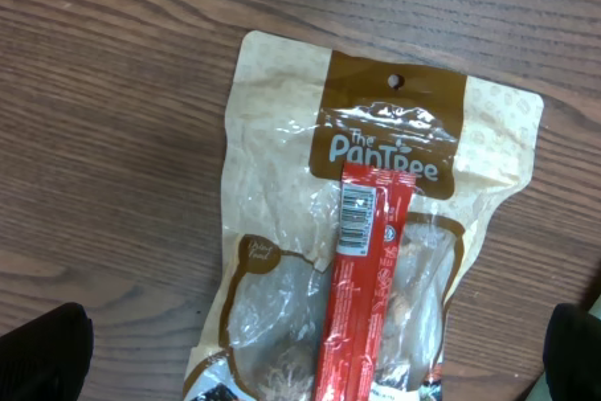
**Question:** From end to end, how long is the barcode located at (358, 195)? Give it in cm.
**Answer:** roughly 3.2 cm

**Question:** How wide should I open the fingers to get around the barcode located at (358, 195)? Give it in cm.
**Answer:** roughly 1.5 cm

**Question:** Let me know the depth of the brown snack bag. Give it in cm.
**Answer:** roughly 20.2 cm

